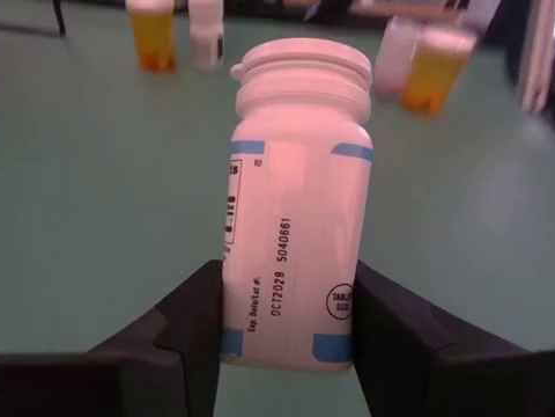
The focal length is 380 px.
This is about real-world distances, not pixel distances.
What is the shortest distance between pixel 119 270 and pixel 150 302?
0.030 m

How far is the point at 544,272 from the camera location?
0.244 metres

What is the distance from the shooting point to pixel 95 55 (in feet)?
1.298

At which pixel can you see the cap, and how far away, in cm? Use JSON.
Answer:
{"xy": [301, 49], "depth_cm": 9.0}

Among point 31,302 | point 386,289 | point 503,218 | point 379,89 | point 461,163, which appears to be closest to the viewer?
point 386,289

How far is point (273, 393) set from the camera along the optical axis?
0.176 metres

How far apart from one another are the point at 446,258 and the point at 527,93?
0.263m

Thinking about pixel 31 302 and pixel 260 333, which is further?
pixel 31 302

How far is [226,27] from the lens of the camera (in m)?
0.471

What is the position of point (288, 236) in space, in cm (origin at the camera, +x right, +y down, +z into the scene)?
(0.2, 0.7, 8.8)

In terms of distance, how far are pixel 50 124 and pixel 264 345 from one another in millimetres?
306

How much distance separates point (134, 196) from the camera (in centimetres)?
25.5

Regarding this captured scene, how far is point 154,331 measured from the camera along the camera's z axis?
6.3cm

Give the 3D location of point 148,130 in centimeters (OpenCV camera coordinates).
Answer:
(-10.9, -6.6, 30.9)

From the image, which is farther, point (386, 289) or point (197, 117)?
point (197, 117)

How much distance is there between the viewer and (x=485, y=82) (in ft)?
1.388

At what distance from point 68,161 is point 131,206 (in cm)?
7.3

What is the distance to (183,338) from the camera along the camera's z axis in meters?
0.062
